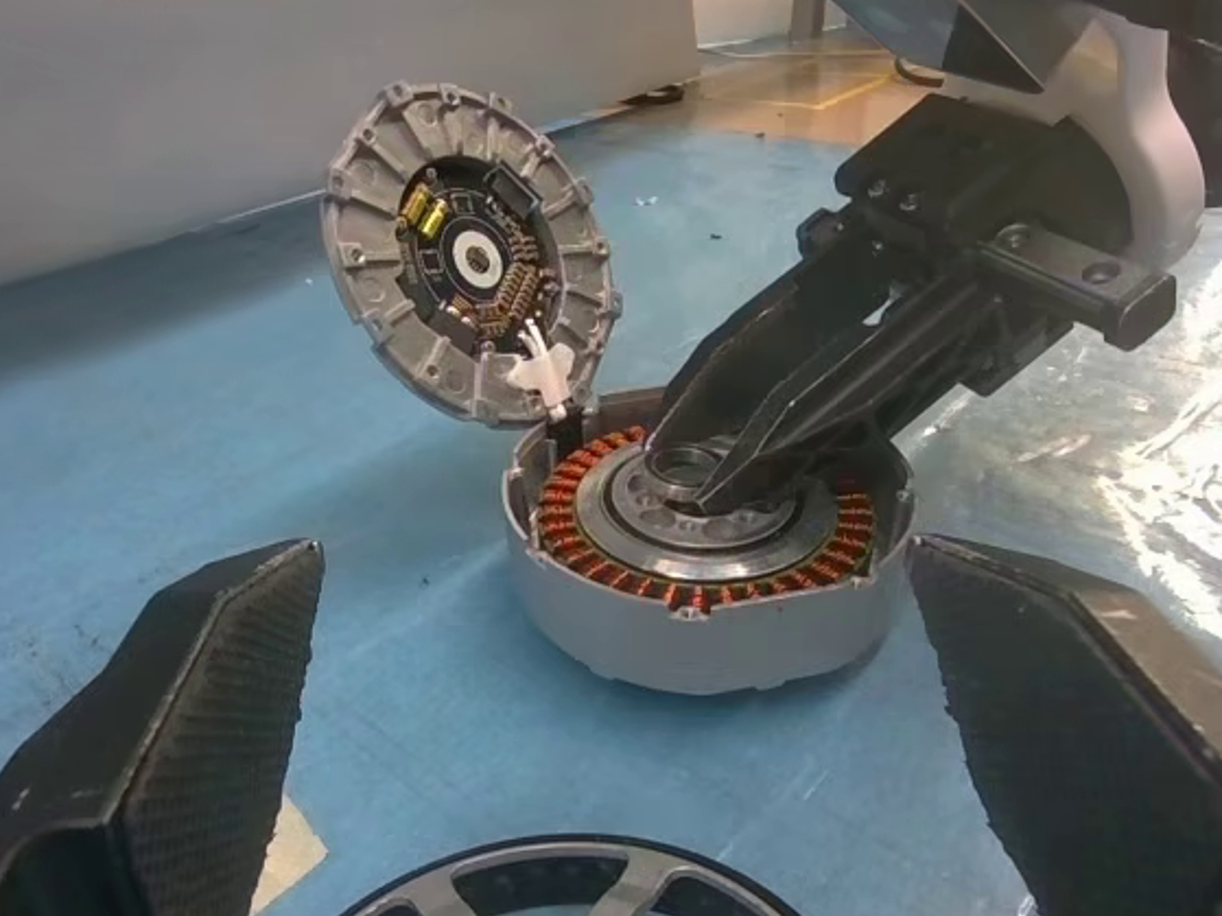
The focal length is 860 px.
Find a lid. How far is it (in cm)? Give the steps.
Pixel: (466, 243)
Opposite edges: (350, 135), (591, 376)
Apparent size = √((591 - 350)² + (376 - 135)²) = 341 px
Physical size ≈ 9.0 cm
Depth = focal length · physical size / apparent size = 860 · 9.0 / 341 = 22.7 cm
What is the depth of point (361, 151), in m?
0.206
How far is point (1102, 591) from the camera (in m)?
0.074
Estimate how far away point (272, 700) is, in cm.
8.7
